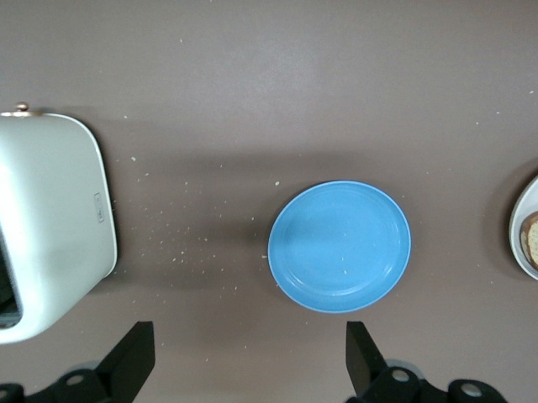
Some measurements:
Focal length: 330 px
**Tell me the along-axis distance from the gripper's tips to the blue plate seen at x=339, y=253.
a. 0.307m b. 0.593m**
a.

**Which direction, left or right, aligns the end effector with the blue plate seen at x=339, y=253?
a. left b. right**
b.

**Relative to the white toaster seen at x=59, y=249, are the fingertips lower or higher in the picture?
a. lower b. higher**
a.

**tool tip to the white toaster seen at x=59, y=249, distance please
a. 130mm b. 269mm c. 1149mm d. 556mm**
b.

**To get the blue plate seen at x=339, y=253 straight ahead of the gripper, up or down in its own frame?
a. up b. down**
b.

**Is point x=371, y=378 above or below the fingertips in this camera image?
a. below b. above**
a.

